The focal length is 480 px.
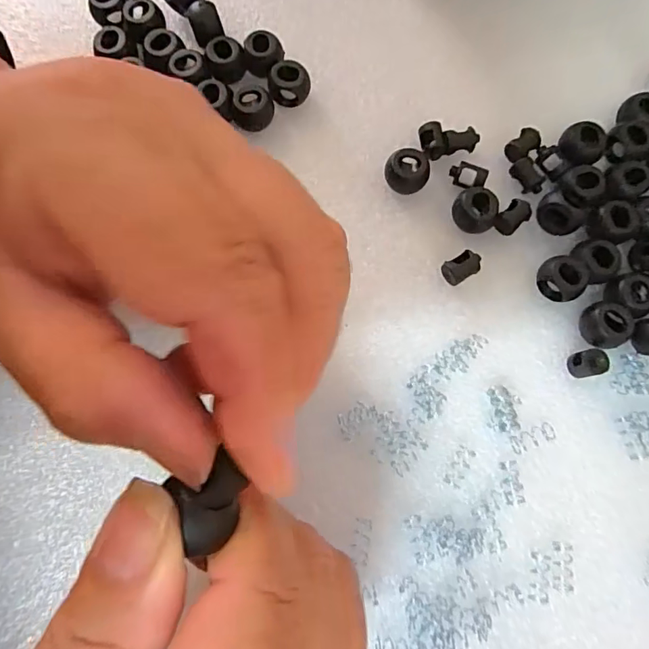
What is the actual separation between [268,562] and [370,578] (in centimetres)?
8.8

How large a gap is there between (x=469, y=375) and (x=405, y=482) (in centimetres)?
4.6

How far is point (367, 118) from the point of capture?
0.692ft

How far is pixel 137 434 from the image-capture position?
86mm

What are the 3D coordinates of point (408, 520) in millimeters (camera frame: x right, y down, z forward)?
(30, 70, 171)

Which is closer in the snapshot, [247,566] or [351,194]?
[247,566]

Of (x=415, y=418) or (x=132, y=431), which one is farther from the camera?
(x=415, y=418)

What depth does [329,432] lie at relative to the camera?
17.7cm

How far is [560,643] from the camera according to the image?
0.165 meters

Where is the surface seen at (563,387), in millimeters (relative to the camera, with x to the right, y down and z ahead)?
(92, 24, 185)

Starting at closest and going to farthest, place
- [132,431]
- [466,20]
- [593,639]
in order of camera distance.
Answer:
[132,431]
[593,639]
[466,20]

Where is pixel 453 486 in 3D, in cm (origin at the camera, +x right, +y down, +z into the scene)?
(4.7, 5.9, 17.4)

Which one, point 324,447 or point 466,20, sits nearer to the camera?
point 324,447

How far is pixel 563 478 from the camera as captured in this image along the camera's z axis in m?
0.177

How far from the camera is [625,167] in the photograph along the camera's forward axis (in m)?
0.193

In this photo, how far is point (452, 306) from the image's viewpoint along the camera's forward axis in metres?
0.192

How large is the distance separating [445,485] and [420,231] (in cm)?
10.0

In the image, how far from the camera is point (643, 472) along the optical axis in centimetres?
17.6

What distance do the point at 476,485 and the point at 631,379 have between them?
0.073 metres

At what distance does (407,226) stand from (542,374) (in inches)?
3.12

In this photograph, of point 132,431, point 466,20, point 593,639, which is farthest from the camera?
point 466,20

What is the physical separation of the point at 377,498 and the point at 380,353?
5.3 cm

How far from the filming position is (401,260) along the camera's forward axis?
0.646 ft
